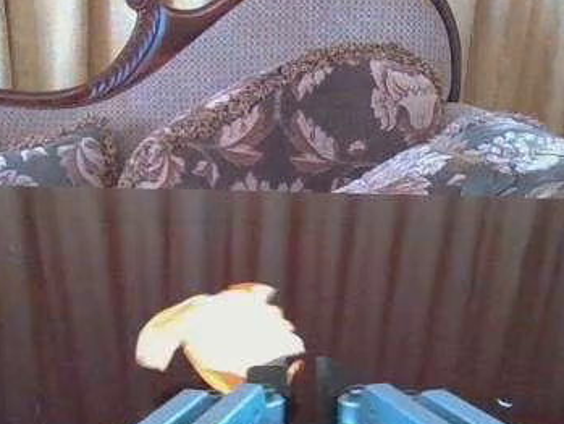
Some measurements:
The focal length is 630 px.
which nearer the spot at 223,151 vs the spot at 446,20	spot at 223,151
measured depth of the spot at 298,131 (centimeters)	137
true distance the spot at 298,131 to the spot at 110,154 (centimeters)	44
